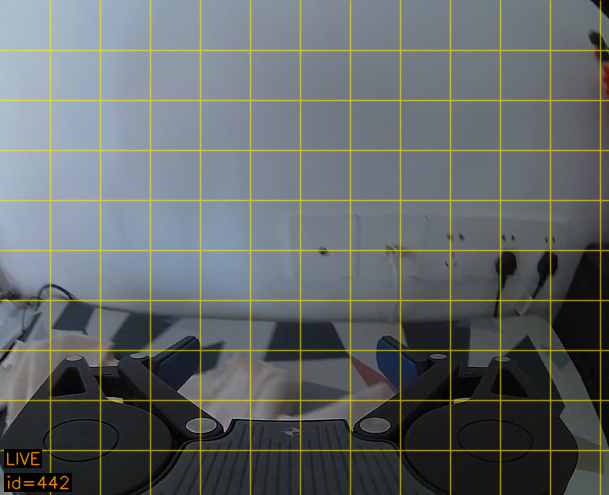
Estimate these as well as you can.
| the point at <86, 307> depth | 0.470 m |
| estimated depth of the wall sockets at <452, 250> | 0.348 m |
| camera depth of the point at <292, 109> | 0.301 m |
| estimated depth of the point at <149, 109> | 0.307 m |
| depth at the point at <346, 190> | 0.335 m |
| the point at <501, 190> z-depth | 0.310 m |
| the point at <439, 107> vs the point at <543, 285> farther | the point at <543, 285> |
